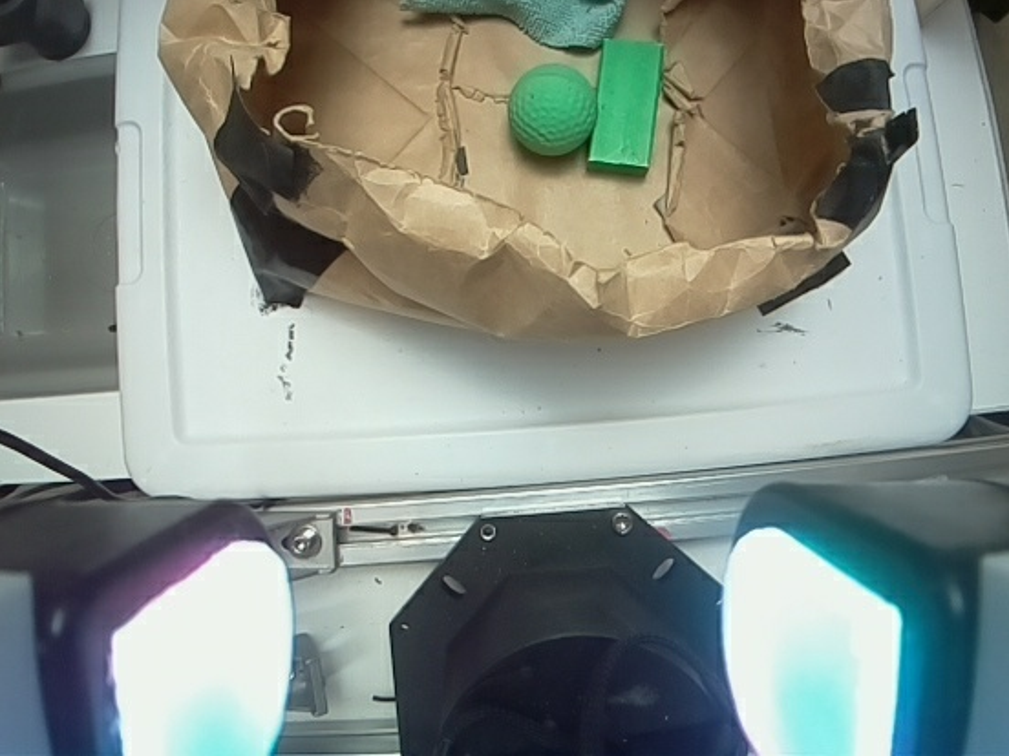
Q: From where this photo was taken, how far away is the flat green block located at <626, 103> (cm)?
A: 27.3 cm
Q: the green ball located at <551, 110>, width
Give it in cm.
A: 3.8 cm
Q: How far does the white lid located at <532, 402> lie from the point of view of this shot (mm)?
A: 283 mm
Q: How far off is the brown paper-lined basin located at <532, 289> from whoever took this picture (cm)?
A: 18.1 cm
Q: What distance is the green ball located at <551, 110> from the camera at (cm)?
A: 26.1 cm
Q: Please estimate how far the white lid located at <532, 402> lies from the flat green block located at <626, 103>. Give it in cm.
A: 14.4 cm
